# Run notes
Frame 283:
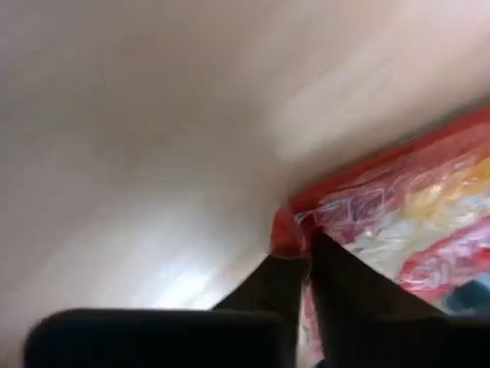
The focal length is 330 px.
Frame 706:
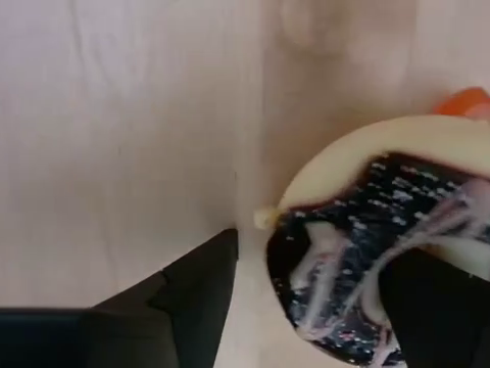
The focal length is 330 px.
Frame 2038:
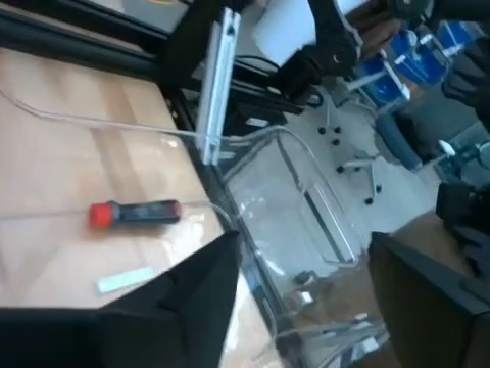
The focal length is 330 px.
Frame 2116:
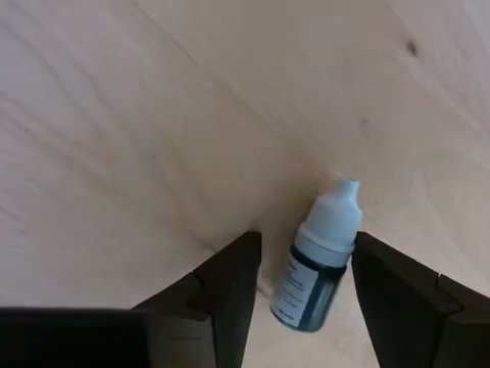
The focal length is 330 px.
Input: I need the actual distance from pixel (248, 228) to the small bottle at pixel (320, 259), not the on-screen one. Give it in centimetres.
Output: 2.5 cm
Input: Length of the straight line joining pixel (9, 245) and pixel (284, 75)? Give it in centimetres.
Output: 9.3 cm
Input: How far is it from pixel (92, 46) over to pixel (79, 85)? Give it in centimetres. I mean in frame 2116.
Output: 1.0 cm
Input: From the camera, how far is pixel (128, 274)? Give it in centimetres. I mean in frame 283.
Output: 10.3 cm
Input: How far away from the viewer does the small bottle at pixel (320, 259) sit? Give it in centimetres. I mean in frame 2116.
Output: 9.2 cm
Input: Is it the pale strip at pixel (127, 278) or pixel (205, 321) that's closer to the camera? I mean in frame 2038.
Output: pixel (205, 321)
